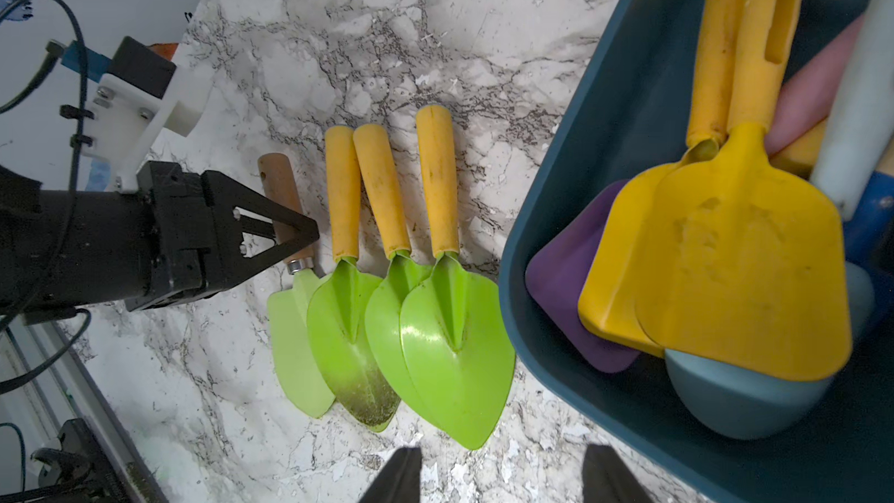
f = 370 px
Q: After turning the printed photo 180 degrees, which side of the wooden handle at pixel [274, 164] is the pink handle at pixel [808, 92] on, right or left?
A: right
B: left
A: B
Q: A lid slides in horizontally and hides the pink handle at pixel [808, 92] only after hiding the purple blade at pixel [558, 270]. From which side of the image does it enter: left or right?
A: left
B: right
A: A
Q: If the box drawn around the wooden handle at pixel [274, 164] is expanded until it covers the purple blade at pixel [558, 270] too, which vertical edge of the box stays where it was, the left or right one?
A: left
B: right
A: A
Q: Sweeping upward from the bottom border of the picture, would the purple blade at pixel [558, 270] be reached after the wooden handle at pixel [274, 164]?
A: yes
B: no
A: B
